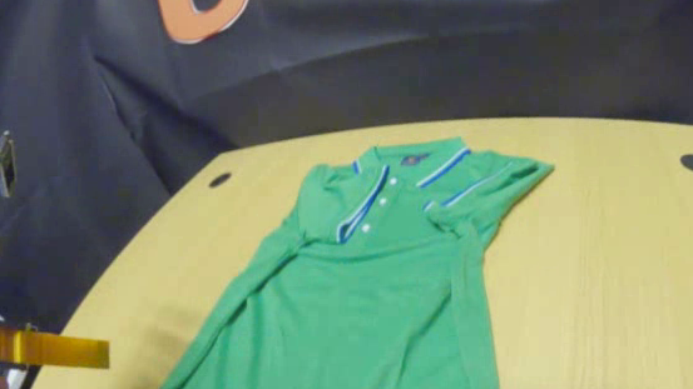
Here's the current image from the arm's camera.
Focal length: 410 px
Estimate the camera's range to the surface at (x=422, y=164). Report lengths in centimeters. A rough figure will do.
~57 cm
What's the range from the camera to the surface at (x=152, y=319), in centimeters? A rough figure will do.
~48 cm
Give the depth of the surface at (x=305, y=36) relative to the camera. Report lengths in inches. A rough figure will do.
~28 in
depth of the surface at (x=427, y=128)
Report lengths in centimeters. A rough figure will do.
~70 cm
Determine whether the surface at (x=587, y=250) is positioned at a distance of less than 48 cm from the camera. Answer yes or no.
yes
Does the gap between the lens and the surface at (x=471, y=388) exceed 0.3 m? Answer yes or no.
no
